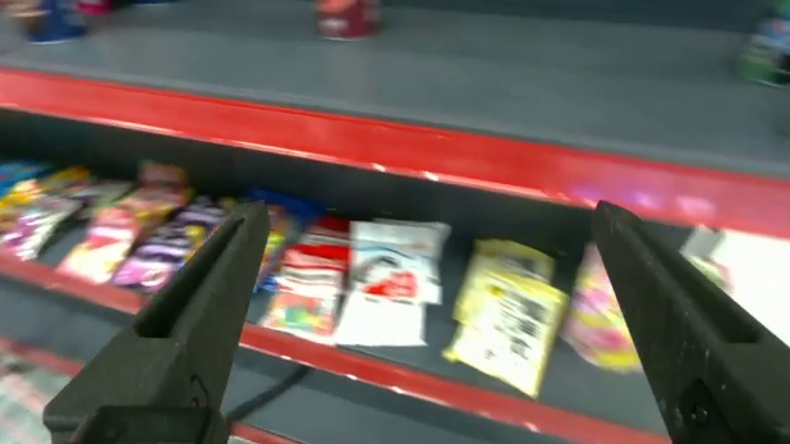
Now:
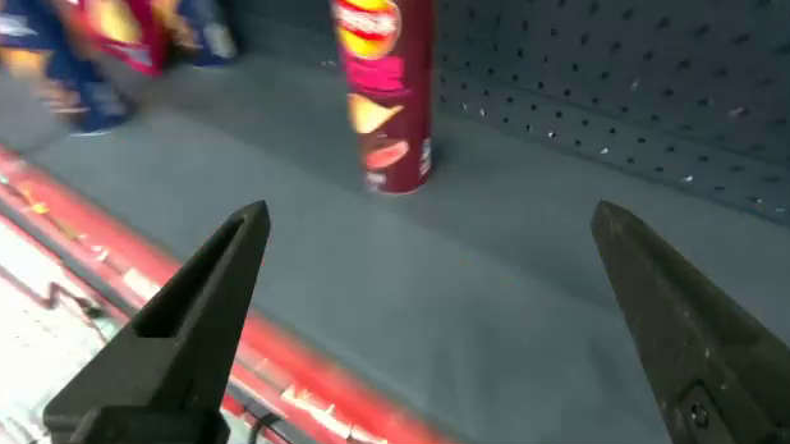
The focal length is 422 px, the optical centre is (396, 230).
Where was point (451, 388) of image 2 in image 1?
[427, 100]
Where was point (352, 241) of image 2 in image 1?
[322, 61]
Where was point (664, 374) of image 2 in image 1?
on the gripper
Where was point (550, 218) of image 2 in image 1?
[466, 39]
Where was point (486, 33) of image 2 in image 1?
out of view
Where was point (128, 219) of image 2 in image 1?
[115, 74]
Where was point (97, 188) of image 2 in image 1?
[75, 65]
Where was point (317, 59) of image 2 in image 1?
out of view
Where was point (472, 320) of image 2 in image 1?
[429, 78]
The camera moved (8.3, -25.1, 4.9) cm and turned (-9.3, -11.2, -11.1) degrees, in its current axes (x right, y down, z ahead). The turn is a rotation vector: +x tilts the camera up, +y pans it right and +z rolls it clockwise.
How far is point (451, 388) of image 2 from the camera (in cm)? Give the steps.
Same point in image 1: (427, 100)
Lens distortion: small
With the camera's turn undone = (427, 100) rotated by (9.3, 11.2, 11.1) degrees = (552, 31)
Parallax in y = 31 - 388 = -357 px
Pixels from centre = 31 - 230 = -199 px
Depth = (focal length * move down - pixels from centre * move ahead) / parallax = (422 * (-25.1) - (-199) * 4.9) / (-357) = (-10592.2 - (-975.1)) / (-357) = -9617.1 / (-357) = 26.9 cm
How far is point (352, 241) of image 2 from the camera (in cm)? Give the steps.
Same point in image 1: (322, 61)
Lens distortion: small
With the camera's turn undone = (322, 61) rotated by (9.3, 11.2, 11.1) degrees = (446, -27)
Parallax in y = -27 - 241 = -268 px
Pixels from centre = -27 - 230 = -257 px
Depth = (focal length * move down - pixels from centre * move ahead) / parallax = (422 * (-25.1) - (-257) * 4.9) / (-268) = (-10592.2 - (-1259.3)) / (-268) = -9332.9 / (-268) = 34.8 cm
